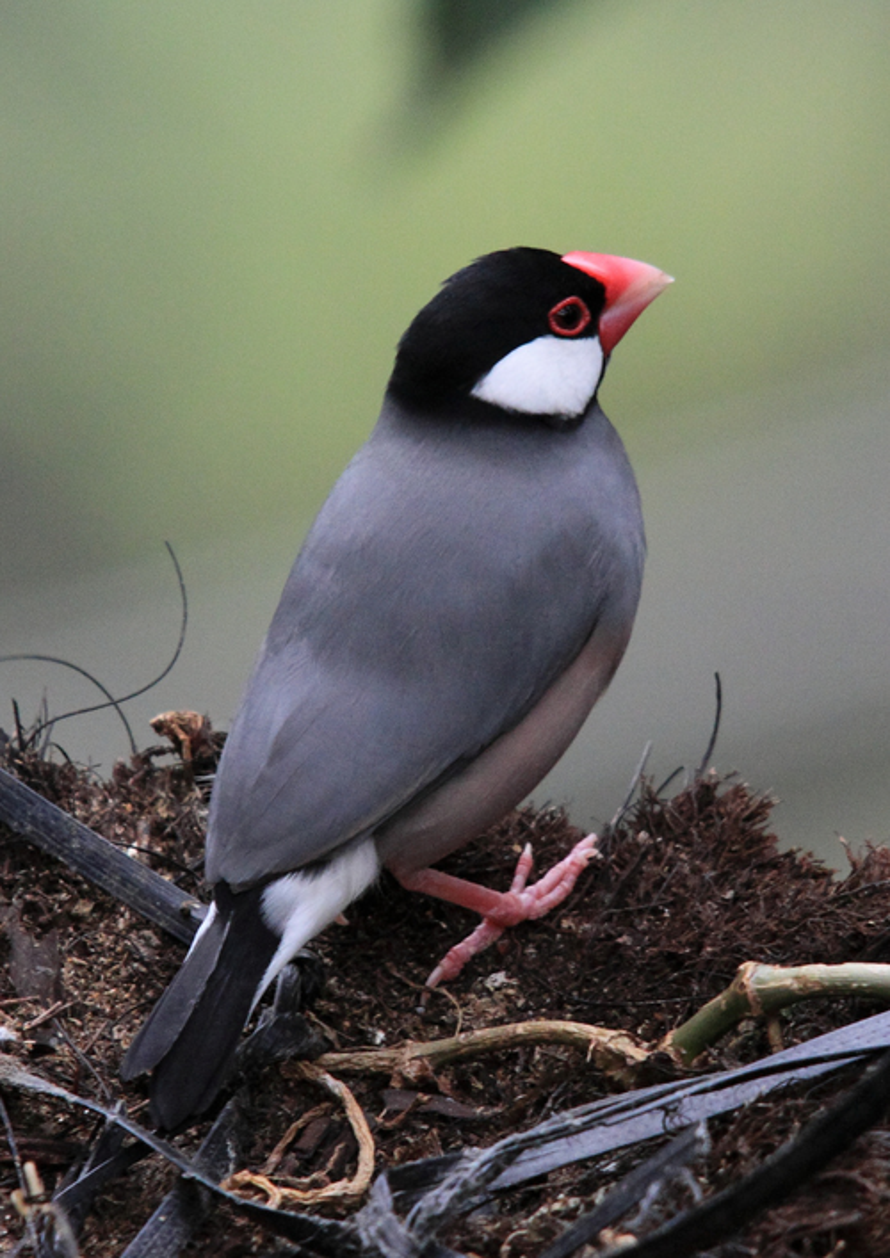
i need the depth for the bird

approximately 26.4cm

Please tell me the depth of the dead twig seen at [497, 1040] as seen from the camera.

approximately 22.3cm

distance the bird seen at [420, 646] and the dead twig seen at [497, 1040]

approximately 6.3cm

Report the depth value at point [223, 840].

approximately 24.7cm

